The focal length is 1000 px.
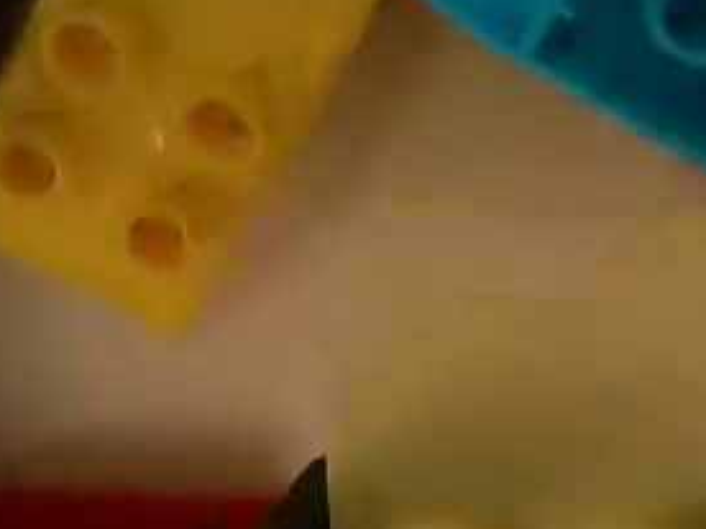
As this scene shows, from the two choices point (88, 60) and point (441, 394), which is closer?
point (441, 394)

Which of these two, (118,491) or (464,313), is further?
(118,491)

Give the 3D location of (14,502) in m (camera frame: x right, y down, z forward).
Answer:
(-0.052, 0.036, 0.173)

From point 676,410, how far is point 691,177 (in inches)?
2.64

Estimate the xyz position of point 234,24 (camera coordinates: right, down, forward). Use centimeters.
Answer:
(-1.3, -2.7, 11.5)

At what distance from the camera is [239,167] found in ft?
0.39

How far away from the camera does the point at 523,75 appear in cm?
13.1

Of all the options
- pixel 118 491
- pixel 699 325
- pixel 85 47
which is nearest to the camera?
pixel 699 325

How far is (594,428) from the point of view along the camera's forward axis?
7.6cm

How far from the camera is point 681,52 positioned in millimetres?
105

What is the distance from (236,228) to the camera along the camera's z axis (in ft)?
0.41

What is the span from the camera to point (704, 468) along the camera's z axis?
7.5 centimetres

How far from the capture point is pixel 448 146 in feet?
0.45

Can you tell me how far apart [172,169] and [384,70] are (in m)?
0.03

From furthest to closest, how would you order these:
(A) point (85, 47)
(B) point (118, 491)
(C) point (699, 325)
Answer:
(B) point (118, 491)
(A) point (85, 47)
(C) point (699, 325)

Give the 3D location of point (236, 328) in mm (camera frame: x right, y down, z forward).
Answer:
(-17, 9, 156)

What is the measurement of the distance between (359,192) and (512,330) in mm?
70

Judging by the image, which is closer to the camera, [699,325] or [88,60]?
[699,325]

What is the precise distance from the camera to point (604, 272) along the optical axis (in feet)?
0.25

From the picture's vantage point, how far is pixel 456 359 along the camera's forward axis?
0.08 m

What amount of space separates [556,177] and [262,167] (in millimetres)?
42

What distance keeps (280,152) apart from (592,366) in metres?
0.06
